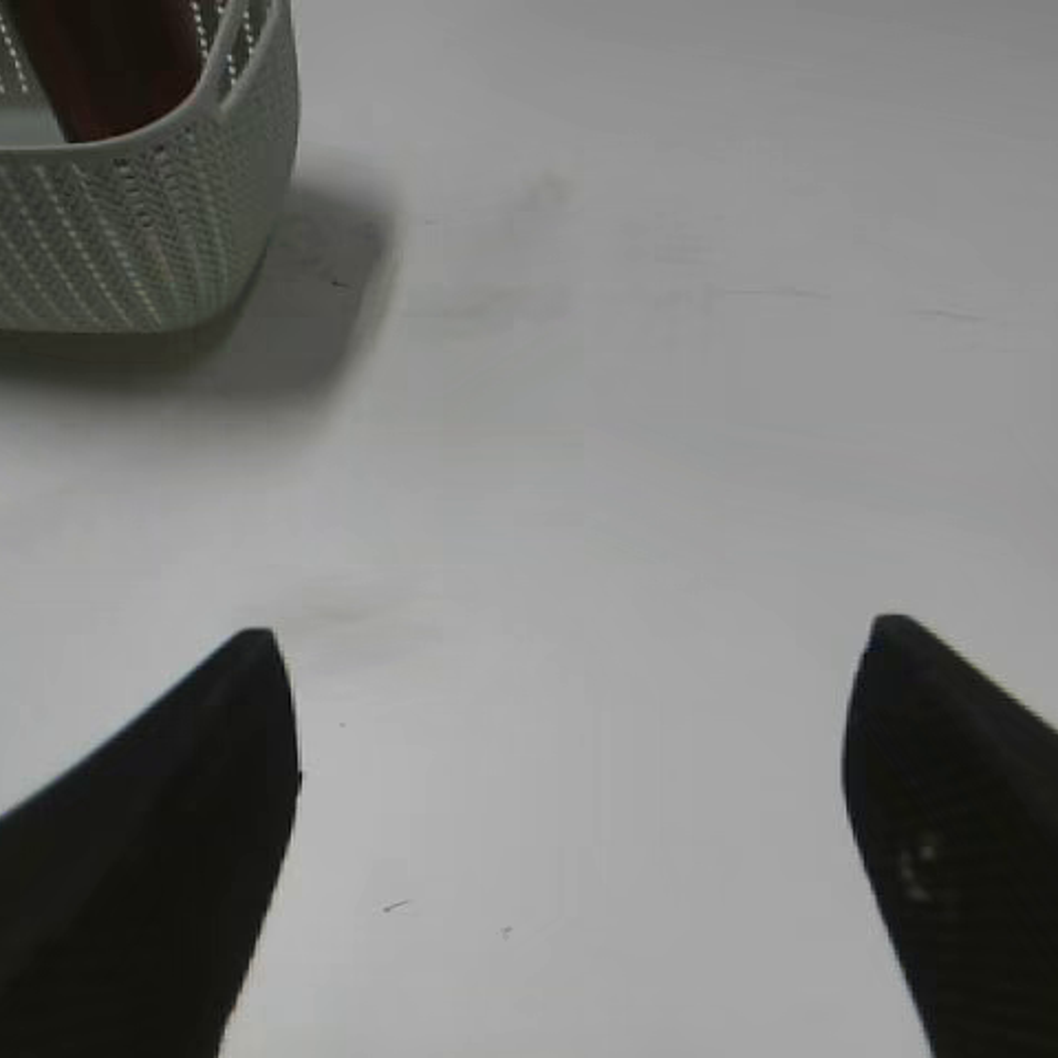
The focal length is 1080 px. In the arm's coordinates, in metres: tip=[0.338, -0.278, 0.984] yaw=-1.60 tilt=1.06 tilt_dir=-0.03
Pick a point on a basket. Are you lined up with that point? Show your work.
Basket: at (100, 210)
Going straight down, the gripper lands at: (572, 1048)
Offset right in the image ≈ -0.136 m
Offset up in the image ≈ 0.210 m
Image right, in the arm's axes = (cos(yaw), sin(yaw)) = (cos(-1.60), sin(-1.60)) = (-0.029, -1.000)
Image up, in the arm's axes = (-sin(yaw), cos(yaw)) = (1.000, -0.029)
Move = offset right × image right + offset up × image up = -0.136 × (-0.029, -1.000) + 0.210 × (1.000, -0.029) = (0.214, 0.130) m
Goal = tip + move = (0.338, -0.278) + (0.214, 0.130) = (0.552, -0.148) m
Distance to move = √(0.214² + 0.130²) = 0.250 m
Lined up (within 0.02 m)? 0.250 ≥ 0.02, so no
